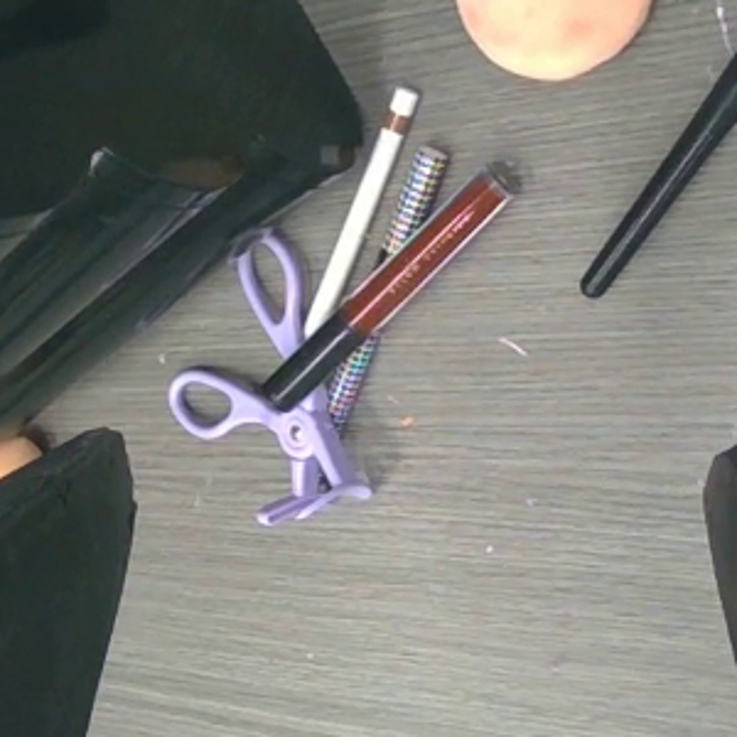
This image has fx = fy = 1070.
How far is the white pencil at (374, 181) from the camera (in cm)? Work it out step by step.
True size: about 8.6 cm
Edges: (316, 330), (410, 90)
Apparent size = sqrt((410 - 316)^2 + (330 - 90)^2) = 258 px
Distance = focal length * true size / apparent size = 1070 * 8.6 / 258 = 35.7 cm
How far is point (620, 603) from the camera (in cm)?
33.7
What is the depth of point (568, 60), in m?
0.30
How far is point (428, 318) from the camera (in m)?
0.35
